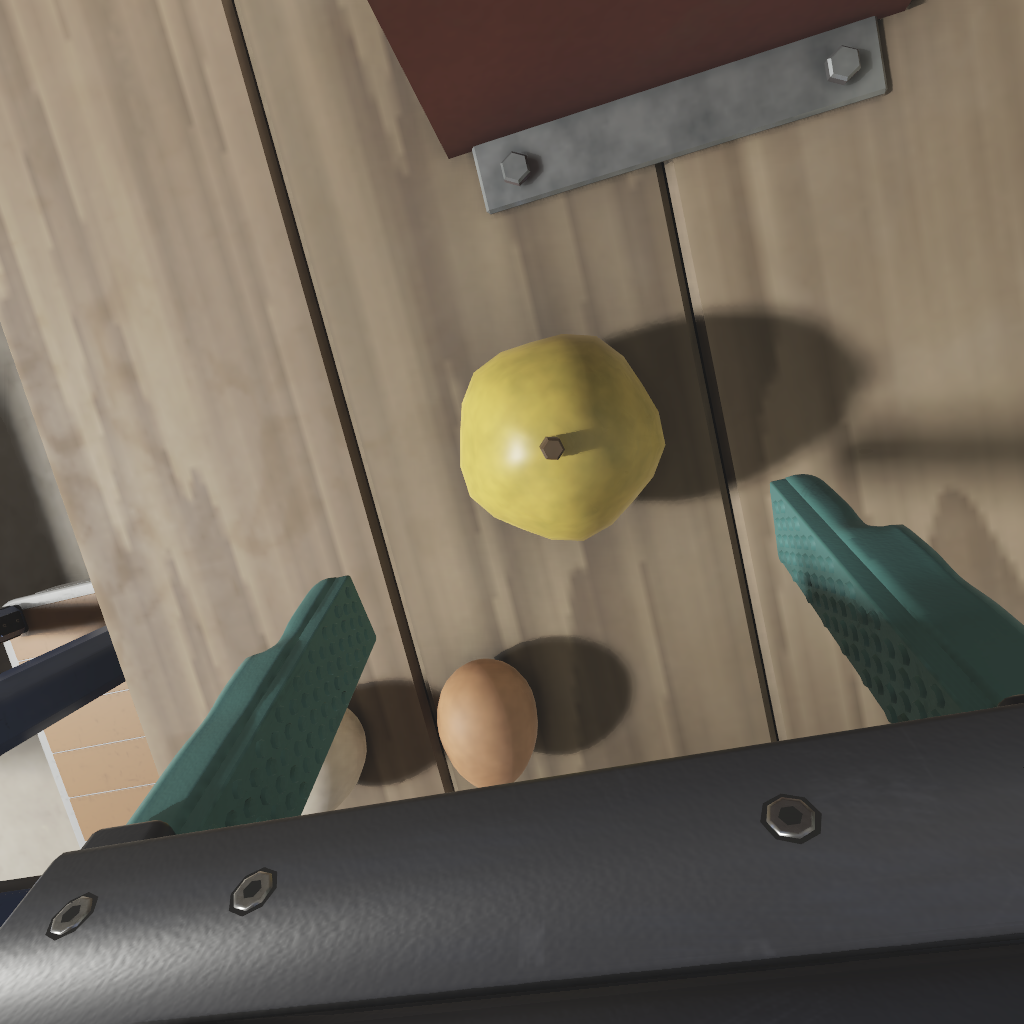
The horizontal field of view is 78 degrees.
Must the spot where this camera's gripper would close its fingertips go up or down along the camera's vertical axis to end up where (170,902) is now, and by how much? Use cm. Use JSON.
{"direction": "down", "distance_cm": 2.6}

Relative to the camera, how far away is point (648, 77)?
0.742 feet

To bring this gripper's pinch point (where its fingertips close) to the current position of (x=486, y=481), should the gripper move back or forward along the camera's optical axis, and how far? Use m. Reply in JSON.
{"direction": "forward", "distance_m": 0.048}

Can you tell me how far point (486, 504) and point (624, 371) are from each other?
0.063 metres

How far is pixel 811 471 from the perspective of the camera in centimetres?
25.2

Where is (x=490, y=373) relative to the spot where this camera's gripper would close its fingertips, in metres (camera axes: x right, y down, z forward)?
(-0.018, -0.058, 0.052)

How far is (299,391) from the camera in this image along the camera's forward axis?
273 millimetres

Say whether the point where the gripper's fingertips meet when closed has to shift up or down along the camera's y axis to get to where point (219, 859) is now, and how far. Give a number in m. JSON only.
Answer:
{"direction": "down", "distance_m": 0.023}

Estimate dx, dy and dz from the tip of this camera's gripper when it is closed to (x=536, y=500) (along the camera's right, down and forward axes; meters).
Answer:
(-0.003, -0.016, 0.042)

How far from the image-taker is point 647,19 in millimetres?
196

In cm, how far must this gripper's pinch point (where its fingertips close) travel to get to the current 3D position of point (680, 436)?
12.7

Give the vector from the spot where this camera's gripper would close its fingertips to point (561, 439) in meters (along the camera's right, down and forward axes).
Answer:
(0.003, -0.034, 0.031)

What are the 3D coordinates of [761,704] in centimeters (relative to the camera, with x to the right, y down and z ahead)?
(10.7, 8.3, 27.1)

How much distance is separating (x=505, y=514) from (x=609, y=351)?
0.064 m

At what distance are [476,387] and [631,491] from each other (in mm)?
61

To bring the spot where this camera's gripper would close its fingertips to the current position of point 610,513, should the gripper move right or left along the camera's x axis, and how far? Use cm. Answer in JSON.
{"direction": "right", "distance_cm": 2.1}

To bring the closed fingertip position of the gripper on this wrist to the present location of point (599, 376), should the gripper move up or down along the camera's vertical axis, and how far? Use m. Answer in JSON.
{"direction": "up", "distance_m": 0.054}

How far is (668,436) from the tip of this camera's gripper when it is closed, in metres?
0.126

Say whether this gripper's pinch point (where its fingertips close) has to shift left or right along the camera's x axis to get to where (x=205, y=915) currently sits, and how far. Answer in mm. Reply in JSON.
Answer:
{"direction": "left", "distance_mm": 40}

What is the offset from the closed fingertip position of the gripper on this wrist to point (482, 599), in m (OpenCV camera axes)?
(-0.024, 0.026, 0.127)
